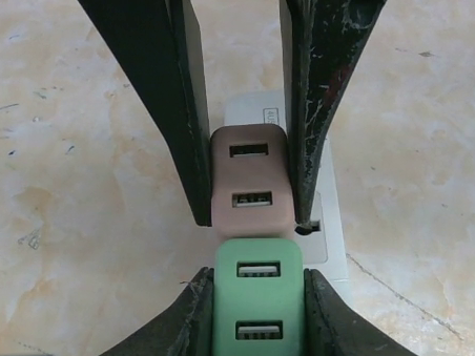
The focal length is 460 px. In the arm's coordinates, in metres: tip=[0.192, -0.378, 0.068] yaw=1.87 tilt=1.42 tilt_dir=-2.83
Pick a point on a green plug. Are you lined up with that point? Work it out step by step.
Green plug: at (257, 322)
Spot straight below the gripper: (261, 281)
Gap right in the picture ≈ 0.001 m
Gap up in the picture ≈ -0.020 m
Picture right, in the arm's axes = (cos(yaw), sin(yaw)) = (cos(1.87), sin(1.87)) = (-0.295, 0.956)
Picture up, in the arm's axes = (-sin(yaw), cos(yaw)) = (-0.956, -0.295)
Move = gap right × picture right + gap up × picture up = 0.001 × (-0.295, 0.956) + (-0.020) × (-0.956, -0.295) = (0.019, 0.007) m
New position = tip + move = (0.192, -0.378) + (0.019, 0.007) = (0.211, -0.371) m
Distance to move = √(0.019² + 0.007²) = 0.02025 m
Lined up (within 0.02 m)? 0.02025 ≥ 0.02, so no
